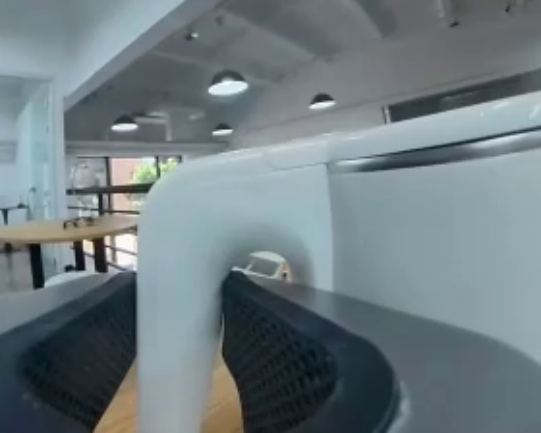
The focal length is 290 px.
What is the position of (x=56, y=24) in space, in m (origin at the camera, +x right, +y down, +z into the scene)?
(-2.605, -2.354, 2.480)

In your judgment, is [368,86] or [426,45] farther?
[368,86]

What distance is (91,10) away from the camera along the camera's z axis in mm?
2251

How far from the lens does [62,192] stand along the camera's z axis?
9.605 feet

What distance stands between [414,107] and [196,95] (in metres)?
4.800

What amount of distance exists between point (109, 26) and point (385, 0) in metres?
4.719

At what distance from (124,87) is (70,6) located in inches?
102.12

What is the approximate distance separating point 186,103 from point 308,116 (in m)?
2.975

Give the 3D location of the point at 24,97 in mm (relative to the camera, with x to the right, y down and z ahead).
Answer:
(-3190, -1432, 2728)

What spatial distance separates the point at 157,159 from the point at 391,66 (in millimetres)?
5530

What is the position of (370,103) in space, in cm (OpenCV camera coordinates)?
(229.6, -236.1, 634.0)

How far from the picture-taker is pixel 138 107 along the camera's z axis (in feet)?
17.901

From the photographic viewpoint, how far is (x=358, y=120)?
657.4 centimetres

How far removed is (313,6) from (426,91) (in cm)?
301.5

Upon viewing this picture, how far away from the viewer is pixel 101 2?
2.107 meters

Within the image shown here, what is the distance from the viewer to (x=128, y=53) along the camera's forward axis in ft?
6.769

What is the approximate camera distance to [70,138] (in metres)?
4.583

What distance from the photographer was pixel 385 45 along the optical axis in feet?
19.076

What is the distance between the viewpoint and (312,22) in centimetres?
474.5

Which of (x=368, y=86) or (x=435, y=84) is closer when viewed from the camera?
(x=435, y=84)
